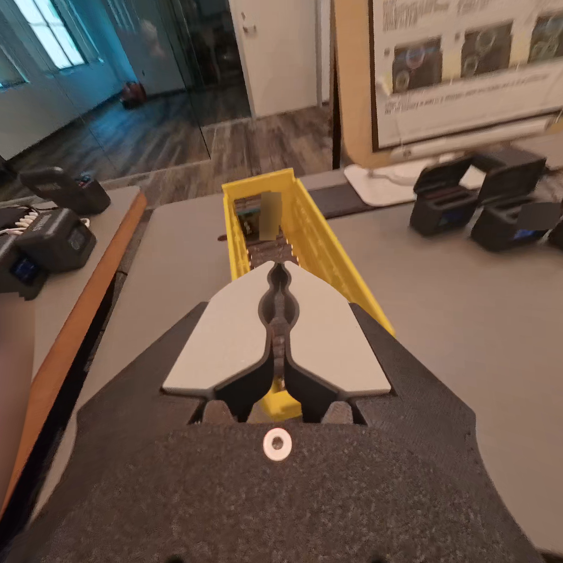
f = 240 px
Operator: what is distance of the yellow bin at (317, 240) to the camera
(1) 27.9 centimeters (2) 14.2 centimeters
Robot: 1
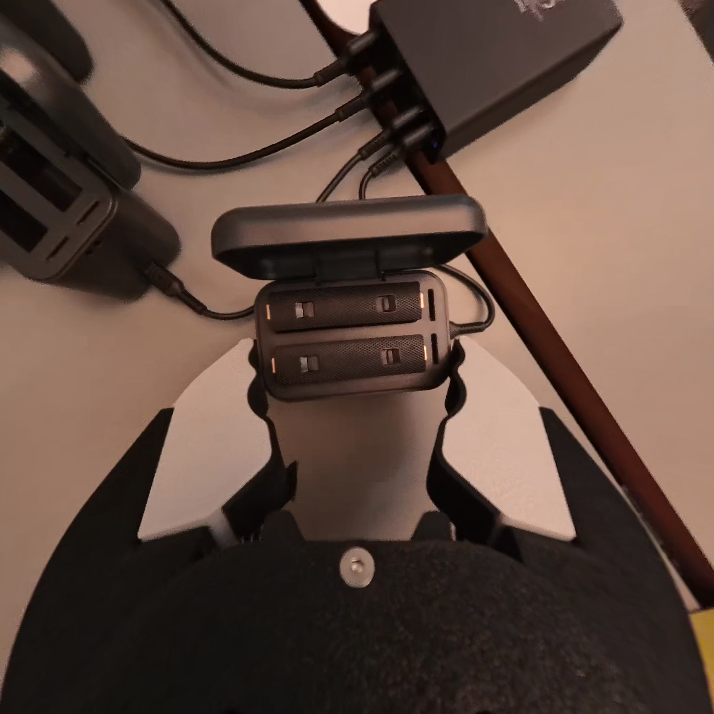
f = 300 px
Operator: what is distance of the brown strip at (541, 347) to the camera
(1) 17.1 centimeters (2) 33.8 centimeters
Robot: 1
